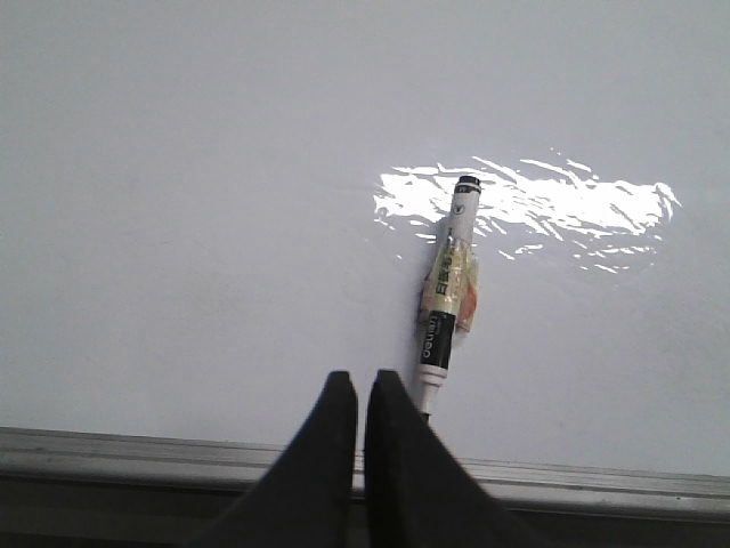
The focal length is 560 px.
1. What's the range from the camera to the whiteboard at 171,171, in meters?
0.332 meters
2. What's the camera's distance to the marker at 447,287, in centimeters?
29.4 centimeters
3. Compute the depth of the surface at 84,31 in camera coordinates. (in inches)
14.1 inches
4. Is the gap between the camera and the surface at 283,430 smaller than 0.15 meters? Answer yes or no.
No
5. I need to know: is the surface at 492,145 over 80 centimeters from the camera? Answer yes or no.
No
